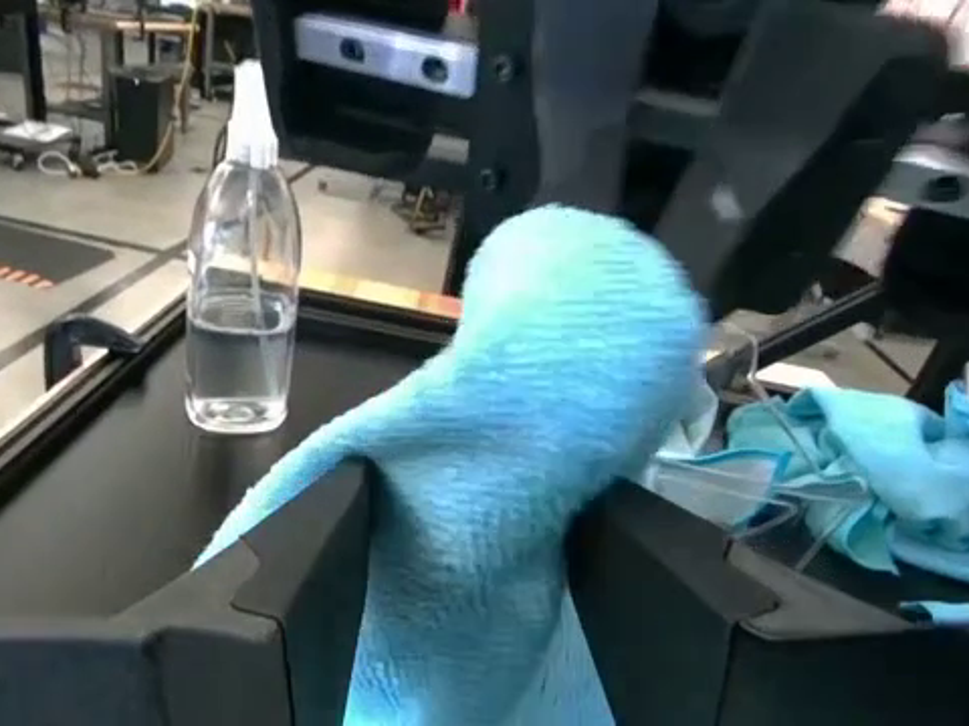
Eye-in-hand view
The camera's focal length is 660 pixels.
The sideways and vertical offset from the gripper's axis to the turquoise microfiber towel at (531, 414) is 1 centimeter right and 2 centimeters up.
